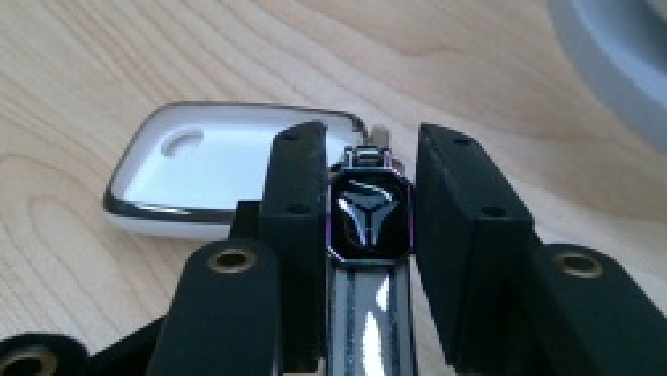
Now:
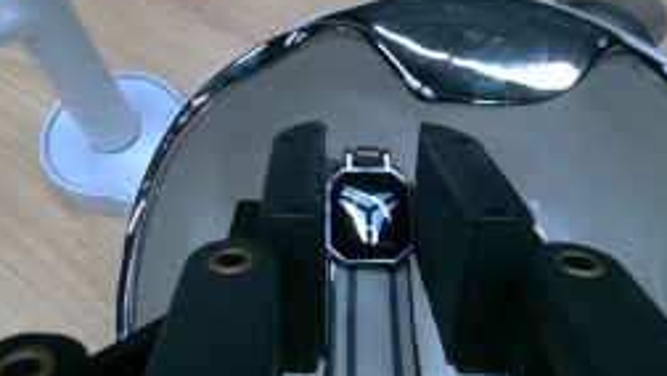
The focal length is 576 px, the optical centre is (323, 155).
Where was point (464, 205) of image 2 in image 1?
on the gripper
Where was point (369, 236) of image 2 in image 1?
moved
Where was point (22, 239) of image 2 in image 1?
out of view
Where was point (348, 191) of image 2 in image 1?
moved
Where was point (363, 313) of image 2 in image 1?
moved
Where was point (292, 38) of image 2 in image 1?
out of view
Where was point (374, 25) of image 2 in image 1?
out of view
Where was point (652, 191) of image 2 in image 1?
out of view
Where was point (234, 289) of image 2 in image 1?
on the gripper
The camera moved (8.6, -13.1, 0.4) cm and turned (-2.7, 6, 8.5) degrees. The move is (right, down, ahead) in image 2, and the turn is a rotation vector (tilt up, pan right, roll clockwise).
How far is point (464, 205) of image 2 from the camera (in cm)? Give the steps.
Match in image 1: it moves with the camera, so can't triangulate
Depth by eye: about 8.0 cm
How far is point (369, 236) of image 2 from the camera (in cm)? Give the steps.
Match in image 1: it moved, so can't triangulate
Depth by eye: about 9.9 cm
